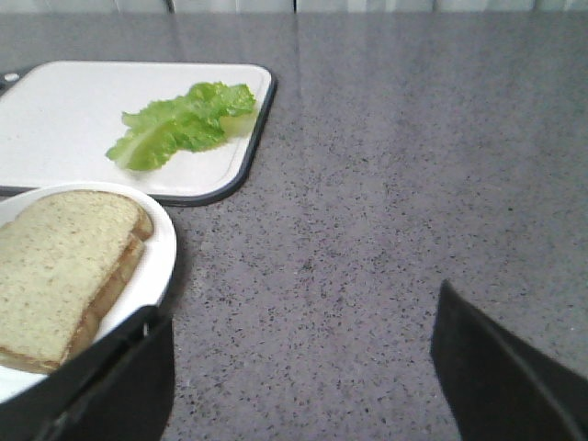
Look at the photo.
Q: How far is the point at (225, 47) from me, looking through this camera in inches?
A: 23.6 inches
Q: Next: the point at (375, 319) or the point at (524, 31), which is closer to the camera?
A: The point at (375, 319)
Q: Give me the range from the camera to the point at (422, 119). Give it in inches.
A: 17.9 inches
